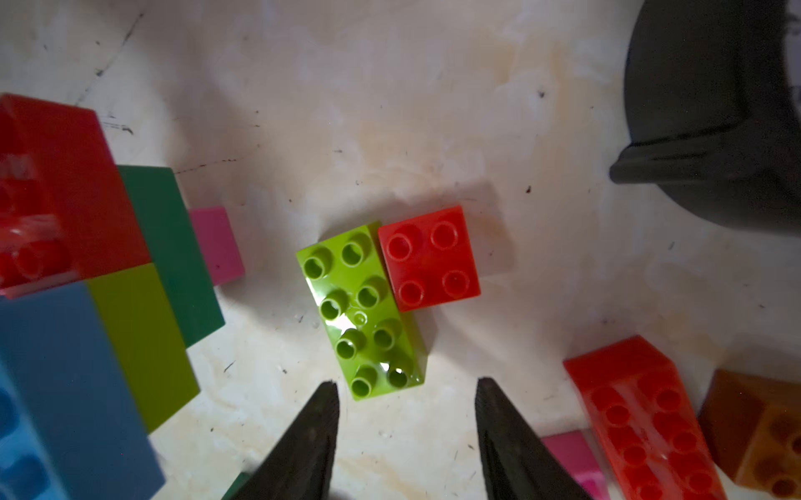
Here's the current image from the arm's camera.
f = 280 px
How far is the small red brick at 430,258 to the loose lime brick at 364,311 (centimeters)?
3.2 centimeters
Let's figure out how wide the loose lime brick at 364,311 is. Use centimeters.
3.1 centimeters
Estimate the distance between the camera and the long red brick at 651,419. Use centimeters.
9.9 centimeters
